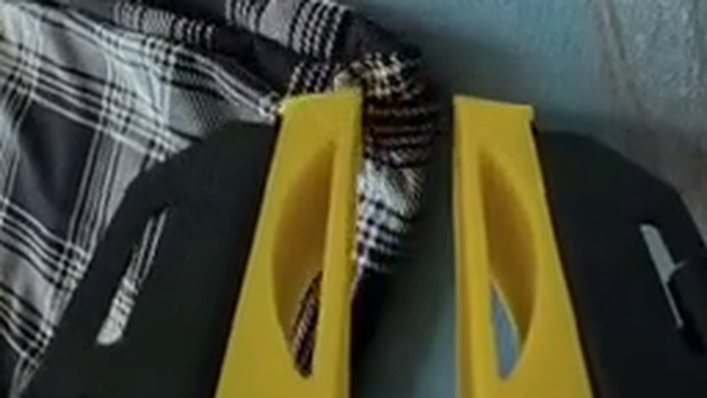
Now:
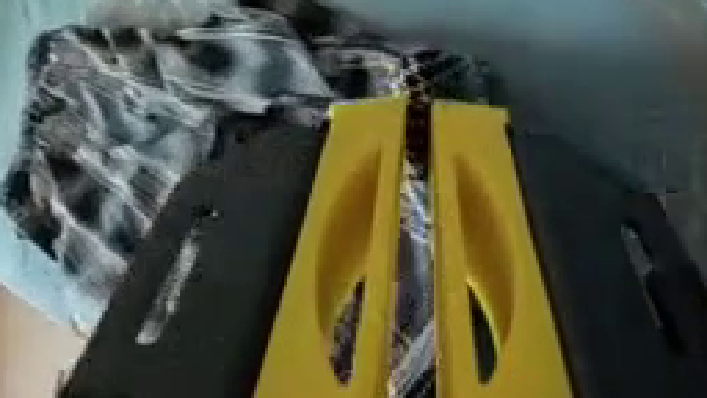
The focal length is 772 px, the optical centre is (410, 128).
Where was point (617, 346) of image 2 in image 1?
on the gripper
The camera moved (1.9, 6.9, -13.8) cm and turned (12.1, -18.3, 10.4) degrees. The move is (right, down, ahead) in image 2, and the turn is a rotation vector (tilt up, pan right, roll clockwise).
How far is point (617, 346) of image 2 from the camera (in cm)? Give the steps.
Same point in image 1: it moves with the camera, so can't triangulate
Estimated depth ≈ 7.8 cm
